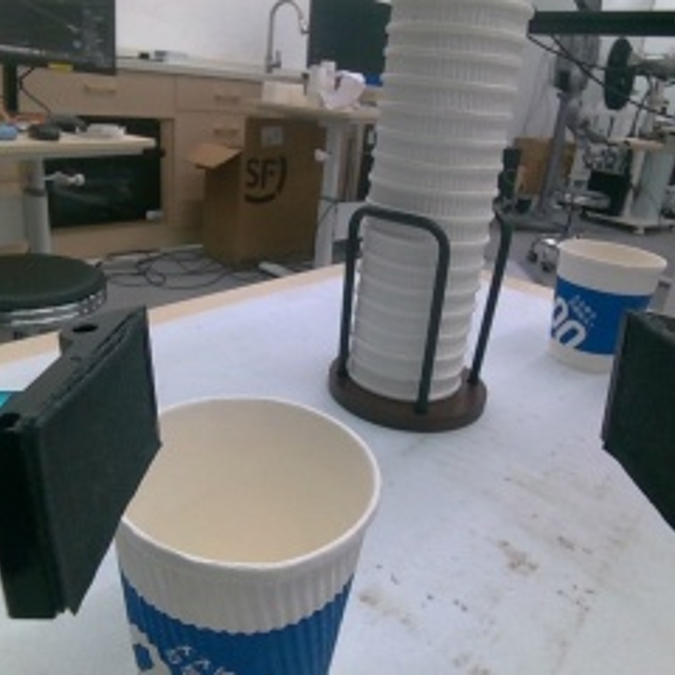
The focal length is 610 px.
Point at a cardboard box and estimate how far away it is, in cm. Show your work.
Position in the image: (262, 175)
Edges: (255, 119), (255, 262)
Apparent size = 262 - 119 = 143 px
Physical size ≈ 61.7 cm
Distance = focal length * physical size / apparent size = 610 * 61.7 / 143 = 263.2 cm
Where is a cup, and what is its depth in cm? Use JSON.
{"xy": [608, 274], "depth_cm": 44.9}
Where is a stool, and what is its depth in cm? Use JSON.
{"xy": [21, 291], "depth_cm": 112.2}
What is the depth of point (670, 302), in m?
2.600
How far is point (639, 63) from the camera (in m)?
4.180
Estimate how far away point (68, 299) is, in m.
1.143
